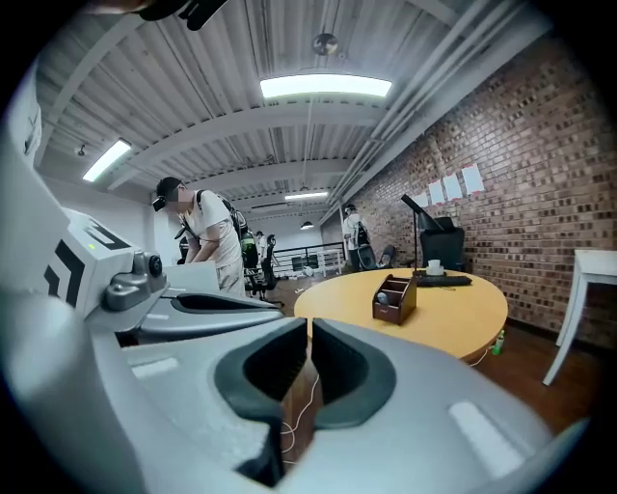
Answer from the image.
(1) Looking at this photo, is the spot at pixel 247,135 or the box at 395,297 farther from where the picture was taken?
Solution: The spot at pixel 247,135.
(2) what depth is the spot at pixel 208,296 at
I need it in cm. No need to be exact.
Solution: ~12cm.
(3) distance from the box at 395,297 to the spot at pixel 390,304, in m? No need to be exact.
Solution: ~0.03m.
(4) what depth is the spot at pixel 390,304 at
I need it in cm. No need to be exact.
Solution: ~44cm.
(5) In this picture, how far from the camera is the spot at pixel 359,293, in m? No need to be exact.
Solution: ~0.72m.
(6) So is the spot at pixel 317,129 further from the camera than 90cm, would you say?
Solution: Yes.
